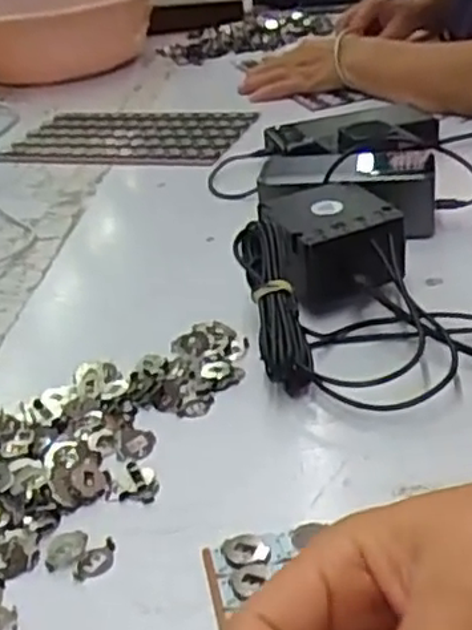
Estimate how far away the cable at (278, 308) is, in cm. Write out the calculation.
Edges: (248, 222), (297, 395)
Real span ≈ 10.4 cm
Span in pixels = √((297 - 248)² + (395 - 222)²) = 180 px
Focal length ≈ 790 px
Depth = focal length · real span / span in pixels = 790 · 10.4 / 180 = 45.6 cm
